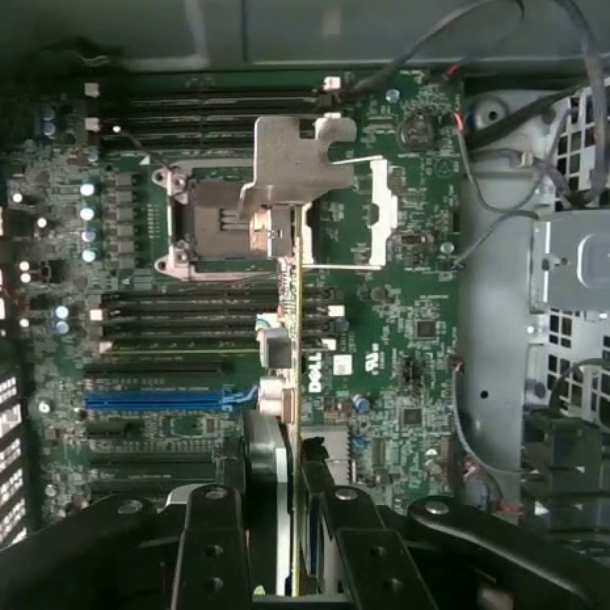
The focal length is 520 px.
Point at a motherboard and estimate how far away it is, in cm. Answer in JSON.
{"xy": [148, 287], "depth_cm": 33.3}
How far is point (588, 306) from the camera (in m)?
0.251
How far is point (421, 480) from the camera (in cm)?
34.4
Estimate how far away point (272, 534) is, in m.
0.128
